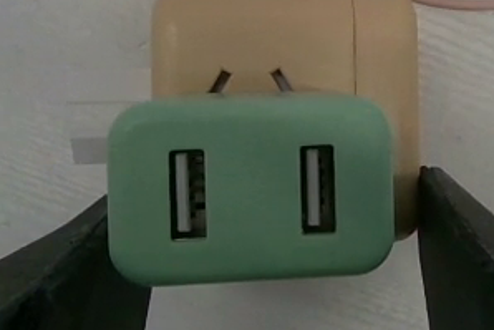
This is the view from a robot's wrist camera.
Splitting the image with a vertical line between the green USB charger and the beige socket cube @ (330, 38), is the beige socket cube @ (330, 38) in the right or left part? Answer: right
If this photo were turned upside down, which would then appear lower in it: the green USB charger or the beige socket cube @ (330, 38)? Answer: the beige socket cube
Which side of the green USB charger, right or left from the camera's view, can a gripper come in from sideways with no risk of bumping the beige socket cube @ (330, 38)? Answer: left
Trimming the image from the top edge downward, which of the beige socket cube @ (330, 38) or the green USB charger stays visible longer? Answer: the green USB charger
